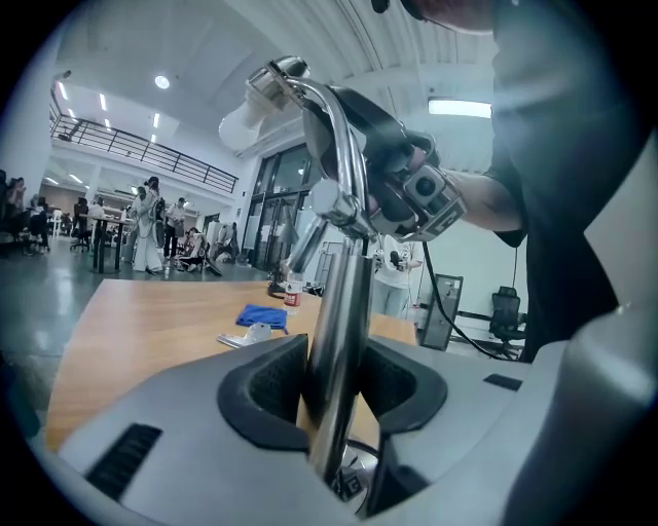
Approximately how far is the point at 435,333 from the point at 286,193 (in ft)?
16.65

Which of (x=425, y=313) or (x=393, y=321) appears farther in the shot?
(x=425, y=313)

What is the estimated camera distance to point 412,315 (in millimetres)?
2505

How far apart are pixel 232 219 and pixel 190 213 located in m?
2.71

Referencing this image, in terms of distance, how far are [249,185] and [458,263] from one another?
6720mm

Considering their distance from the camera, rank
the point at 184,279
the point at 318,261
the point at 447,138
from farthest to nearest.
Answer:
the point at 318,261, the point at 184,279, the point at 447,138

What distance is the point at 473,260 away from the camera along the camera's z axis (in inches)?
86.85

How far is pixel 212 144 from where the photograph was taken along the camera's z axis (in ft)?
13.44

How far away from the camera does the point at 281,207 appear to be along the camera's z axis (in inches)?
184.37

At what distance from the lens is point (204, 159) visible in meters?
4.08

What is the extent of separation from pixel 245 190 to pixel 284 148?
2153 mm

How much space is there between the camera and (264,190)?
511.3 cm

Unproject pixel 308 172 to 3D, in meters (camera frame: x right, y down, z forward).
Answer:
(-0.608, -2.648, 4.251)

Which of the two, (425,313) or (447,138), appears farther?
(425,313)

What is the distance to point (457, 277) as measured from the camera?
1.82m

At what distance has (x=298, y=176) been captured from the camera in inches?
174.58

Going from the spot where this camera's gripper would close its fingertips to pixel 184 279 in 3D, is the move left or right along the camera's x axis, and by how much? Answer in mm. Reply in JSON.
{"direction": "left", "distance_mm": 2303}

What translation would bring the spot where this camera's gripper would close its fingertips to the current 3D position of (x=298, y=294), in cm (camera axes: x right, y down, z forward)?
(-12.5, 7.6, 46.7)

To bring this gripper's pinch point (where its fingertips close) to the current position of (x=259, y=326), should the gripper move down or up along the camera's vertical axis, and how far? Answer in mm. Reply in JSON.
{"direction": "down", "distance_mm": 110}

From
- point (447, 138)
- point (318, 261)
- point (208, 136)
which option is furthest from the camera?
point (208, 136)

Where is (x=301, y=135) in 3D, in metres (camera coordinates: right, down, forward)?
(-0.871, -3.972, 4.083)

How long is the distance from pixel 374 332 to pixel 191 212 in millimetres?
8778

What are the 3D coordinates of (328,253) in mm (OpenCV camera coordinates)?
(-19, -156, 3302)

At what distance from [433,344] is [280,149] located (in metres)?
6.99

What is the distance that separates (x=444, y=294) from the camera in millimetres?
1943

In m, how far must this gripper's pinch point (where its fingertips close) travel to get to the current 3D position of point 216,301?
0.62

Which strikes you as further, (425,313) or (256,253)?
(256,253)
